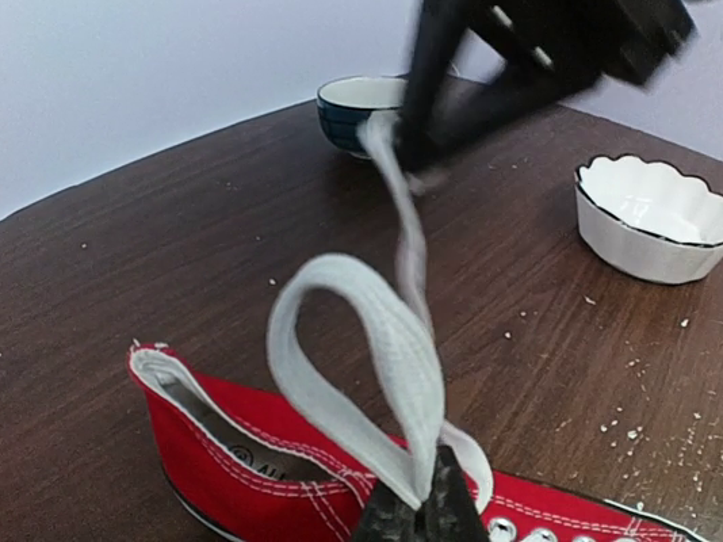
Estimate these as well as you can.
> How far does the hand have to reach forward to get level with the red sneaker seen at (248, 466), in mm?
14 millimetres.
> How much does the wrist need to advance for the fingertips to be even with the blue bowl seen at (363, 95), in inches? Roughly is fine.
17 inches.
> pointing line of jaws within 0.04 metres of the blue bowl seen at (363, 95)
No.
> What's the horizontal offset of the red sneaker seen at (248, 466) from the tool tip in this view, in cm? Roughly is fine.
Left 5 centimetres.
